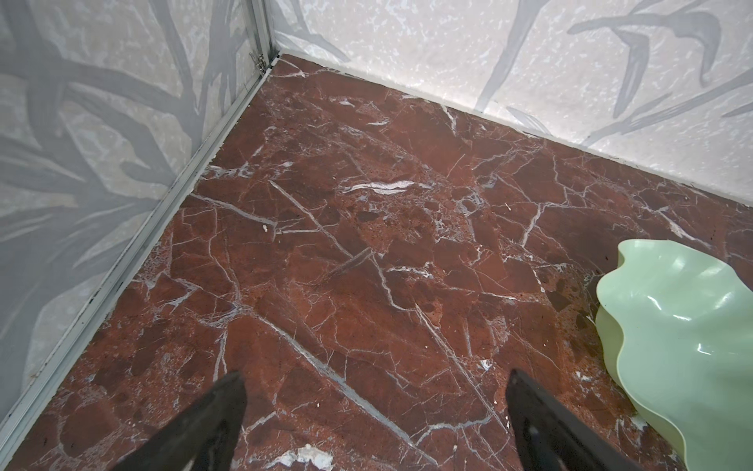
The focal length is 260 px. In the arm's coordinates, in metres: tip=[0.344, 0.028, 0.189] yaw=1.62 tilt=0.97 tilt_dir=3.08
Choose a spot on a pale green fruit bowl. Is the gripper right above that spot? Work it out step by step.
Pale green fruit bowl: pixel (675, 311)
Where the gripper would land: (342, 387)
Offset right in the image ≈ 0.405 m
Offset up in the image ≈ 0.071 m
Image right, in the arm's axes = (cos(yaw), sin(yaw)) = (cos(1.62), sin(1.62)) = (-0.049, 0.999)
Image up, in the arm's axes = (-sin(yaw), cos(yaw)) = (-0.999, -0.049)
Move = offset right × image right + offset up × image up = 0.405 × (-0.049, 0.999) + 0.071 × (-0.999, -0.049) = (-0.091, 0.401) m
Target = tip + move = (0.344, 0.028) + (-0.091, 0.401) = (0.253, 0.429) m
Distance to move = √((-0.091)² + 0.401²) = 0.411 m
Lined up (within 0.02 m)? 0.411 ≥ 0.02, so no
